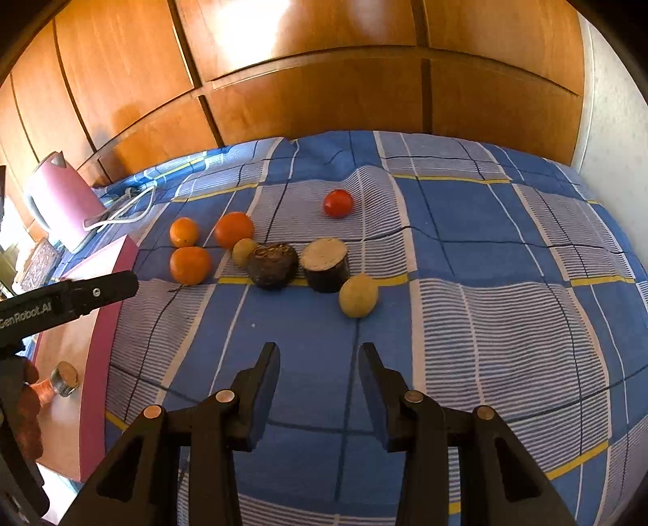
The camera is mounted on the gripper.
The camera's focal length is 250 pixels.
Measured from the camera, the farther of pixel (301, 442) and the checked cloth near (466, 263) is the checked cloth near (466, 263).
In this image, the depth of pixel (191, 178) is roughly 36.7 centimetres.
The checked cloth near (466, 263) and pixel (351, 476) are 17.5 centimetres apart.
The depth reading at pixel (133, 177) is 44.2 centimetres.
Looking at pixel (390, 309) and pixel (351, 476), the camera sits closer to pixel (351, 476).
